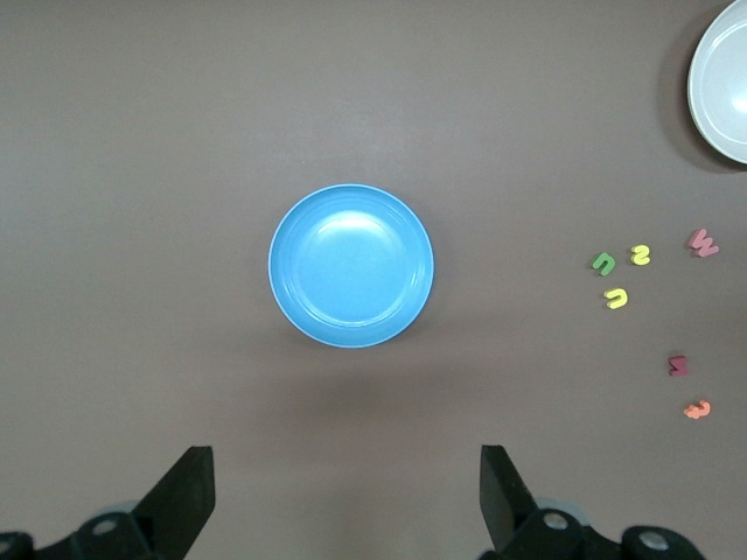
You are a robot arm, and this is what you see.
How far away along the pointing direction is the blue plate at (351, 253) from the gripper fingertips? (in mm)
399 millimetres more.
